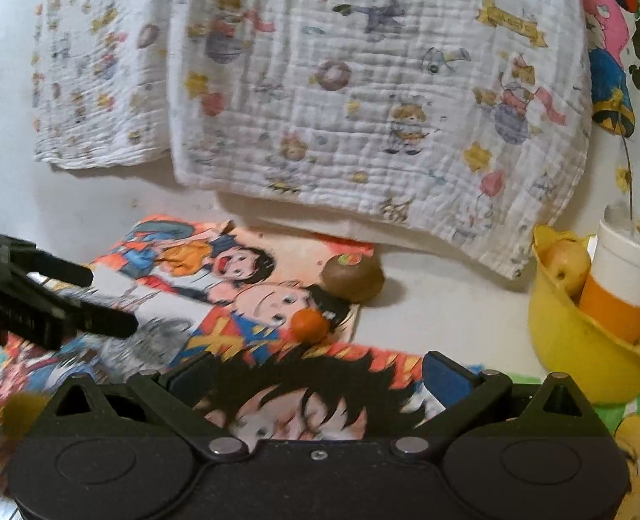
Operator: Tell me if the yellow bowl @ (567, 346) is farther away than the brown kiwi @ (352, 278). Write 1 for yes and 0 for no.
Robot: 0
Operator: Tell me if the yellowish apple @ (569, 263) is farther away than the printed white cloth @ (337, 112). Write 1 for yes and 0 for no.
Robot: 0
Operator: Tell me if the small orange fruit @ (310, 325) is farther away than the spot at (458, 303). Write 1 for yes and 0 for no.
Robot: 0
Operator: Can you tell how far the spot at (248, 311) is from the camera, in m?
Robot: 0.312 metres
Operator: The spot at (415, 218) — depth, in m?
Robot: 0.328 metres
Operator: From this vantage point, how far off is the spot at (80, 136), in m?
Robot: 0.437 metres
